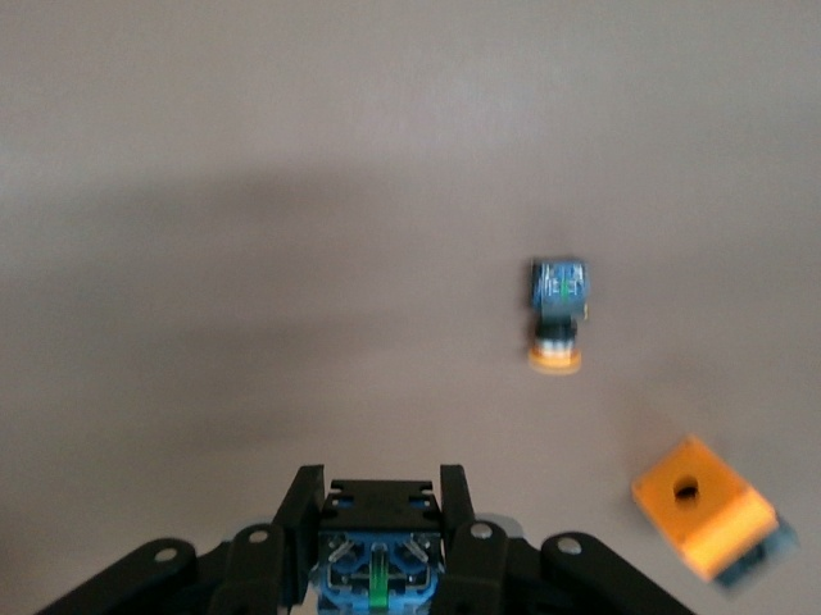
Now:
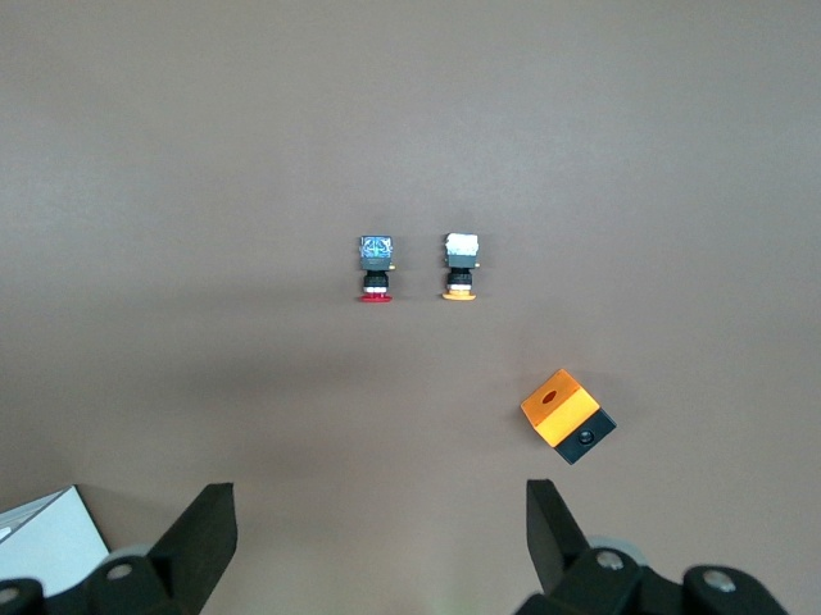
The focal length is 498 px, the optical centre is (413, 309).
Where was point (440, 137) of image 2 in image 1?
[524, 96]
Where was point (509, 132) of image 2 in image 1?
[641, 82]
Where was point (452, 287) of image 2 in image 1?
[544, 344]
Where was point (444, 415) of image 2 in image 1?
[523, 512]
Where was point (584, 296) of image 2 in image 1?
[734, 337]
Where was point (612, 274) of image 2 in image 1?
[780, 303]
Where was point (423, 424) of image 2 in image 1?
hidden
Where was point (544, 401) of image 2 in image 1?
[678, 495]
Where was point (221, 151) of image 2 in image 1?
[136, 139]
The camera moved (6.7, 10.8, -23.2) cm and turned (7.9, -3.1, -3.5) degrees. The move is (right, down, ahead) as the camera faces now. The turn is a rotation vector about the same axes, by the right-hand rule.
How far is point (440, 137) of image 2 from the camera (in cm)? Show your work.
Match in image 1: (524, 96)
Lens distortion: small
With the camera's turn undone = (524, 96) rotated by (-7.9, 3.1, 3.5) degrees = (557, 178)
Shift in x = 557 - 440 = 117 px
Pixels from centre = 557 - 413 = 144 px
Depth = (focal length * move right - pixels from centre * move ahead) / shift = (498 * 6.7 - 144 * (-23.2)) / 117 = (3336.6 - (-3340.8)) / 117 = 6677.4 / 117 = 57.1 cm
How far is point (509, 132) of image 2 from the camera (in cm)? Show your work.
Match in image 1: (641, 82)
Lens distortion: small
With the camera's turn undone = (641, 82) rotated by (-7.9, 3.1, 3.5) degrees = (673, 170)
Shift in x = 673 - 509 = 164 px
Pixels from centre = 673 - 413 = 260 px
Depth = (focal length * move right - pixels from centre * move ahead) / shift = (498 * 6.7 - 260 * (-23.2)) / 164 = (3336.6 - (-6032)) / 164 = 9368.6 / 164 = 57.1 cm
